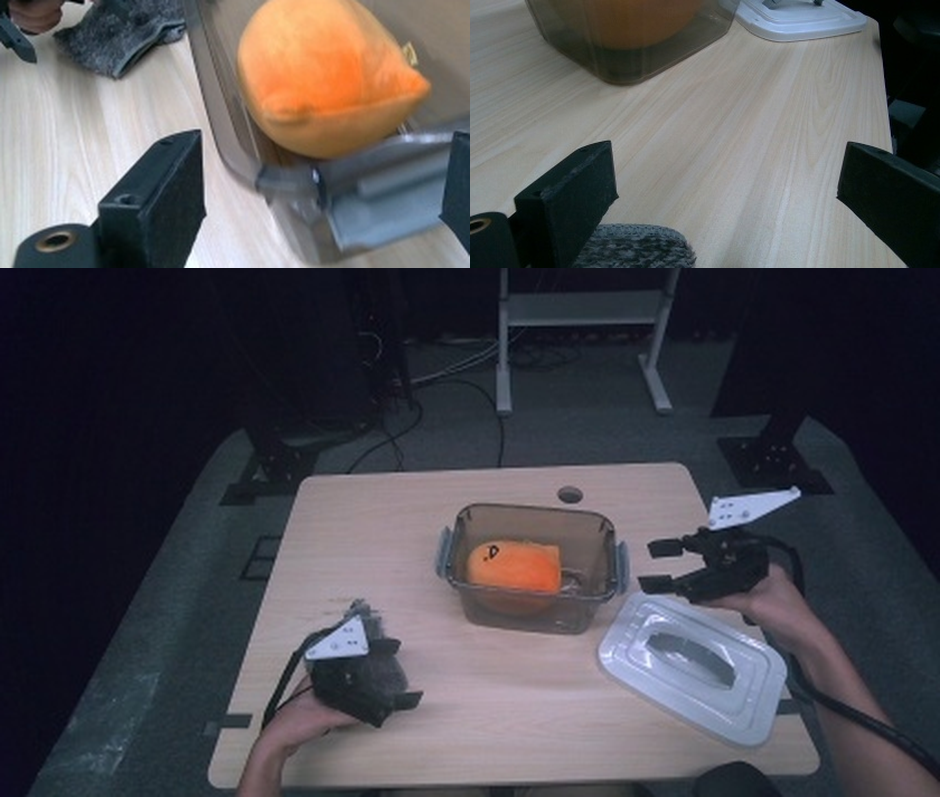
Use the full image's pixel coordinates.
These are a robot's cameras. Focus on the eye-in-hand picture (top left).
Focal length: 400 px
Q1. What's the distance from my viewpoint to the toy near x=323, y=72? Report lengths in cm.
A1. About 23cm from the camera.

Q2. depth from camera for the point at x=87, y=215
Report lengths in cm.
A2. Roughly 33cm.

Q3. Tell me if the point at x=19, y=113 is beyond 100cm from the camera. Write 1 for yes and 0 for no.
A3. 0

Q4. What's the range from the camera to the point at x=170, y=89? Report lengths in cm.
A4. Estimated at 41cm.

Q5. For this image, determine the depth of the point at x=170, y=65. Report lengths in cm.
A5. 44cm, roughly.

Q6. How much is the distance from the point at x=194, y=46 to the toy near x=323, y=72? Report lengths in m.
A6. Around 0.08m, point to point.

